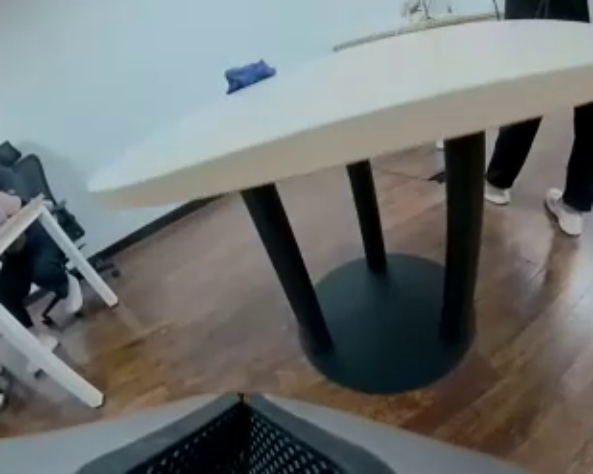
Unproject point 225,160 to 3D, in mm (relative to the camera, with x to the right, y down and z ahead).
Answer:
(-41, -46, 165)

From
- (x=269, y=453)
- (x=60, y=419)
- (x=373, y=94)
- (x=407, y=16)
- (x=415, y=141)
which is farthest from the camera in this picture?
(x=407, y=16)

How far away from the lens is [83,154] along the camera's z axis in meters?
1.587

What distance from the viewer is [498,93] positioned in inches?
5.04

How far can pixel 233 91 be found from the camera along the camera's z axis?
834 millimetres

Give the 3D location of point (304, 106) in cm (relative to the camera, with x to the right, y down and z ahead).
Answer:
(0.7, -9.5, 20.5)

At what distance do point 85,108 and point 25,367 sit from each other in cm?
166.9

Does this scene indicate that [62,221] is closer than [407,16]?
Yes

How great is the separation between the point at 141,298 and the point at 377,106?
5.067ft

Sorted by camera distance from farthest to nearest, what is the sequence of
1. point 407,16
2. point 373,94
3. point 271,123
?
point 407,16
point 271,123
point 373,94

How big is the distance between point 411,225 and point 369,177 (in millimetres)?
428

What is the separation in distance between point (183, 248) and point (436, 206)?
1.384 metres

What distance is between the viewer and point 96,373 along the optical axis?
3.241ft

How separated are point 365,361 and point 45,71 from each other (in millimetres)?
2282

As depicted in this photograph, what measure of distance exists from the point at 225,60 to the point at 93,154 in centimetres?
108.5

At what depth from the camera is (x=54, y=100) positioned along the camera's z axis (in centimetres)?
137.3

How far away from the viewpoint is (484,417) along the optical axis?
55.5 cm

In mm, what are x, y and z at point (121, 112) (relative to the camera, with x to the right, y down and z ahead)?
(-1101, -837, 1600)

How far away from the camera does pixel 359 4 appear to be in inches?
74.29

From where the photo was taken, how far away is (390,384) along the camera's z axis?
68.9cm

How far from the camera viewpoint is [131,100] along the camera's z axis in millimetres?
1598

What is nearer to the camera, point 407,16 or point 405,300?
point 405,300

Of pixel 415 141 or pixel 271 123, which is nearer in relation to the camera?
pixel 415 141
